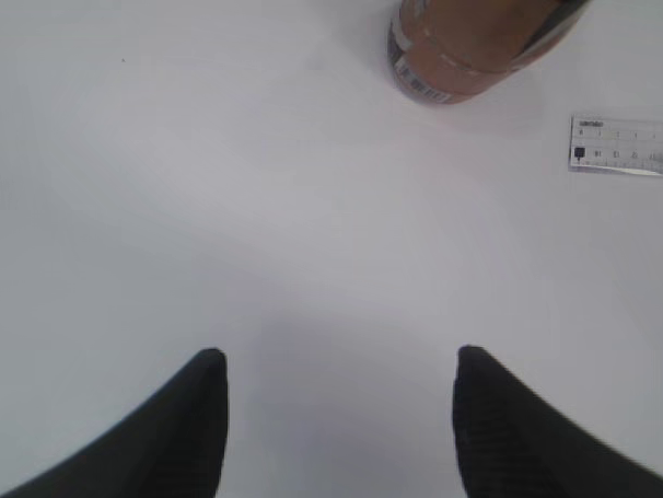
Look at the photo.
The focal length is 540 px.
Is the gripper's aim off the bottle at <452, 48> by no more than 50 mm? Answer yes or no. No.
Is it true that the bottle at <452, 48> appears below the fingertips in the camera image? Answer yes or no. No.
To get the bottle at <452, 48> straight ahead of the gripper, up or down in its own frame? Up.
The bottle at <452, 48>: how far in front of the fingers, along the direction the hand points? Roughly 11.8 cm.
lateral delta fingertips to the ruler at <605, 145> Right by 14.2 cm.
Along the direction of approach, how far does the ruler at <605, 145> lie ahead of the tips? Roughly 18.8 cm.
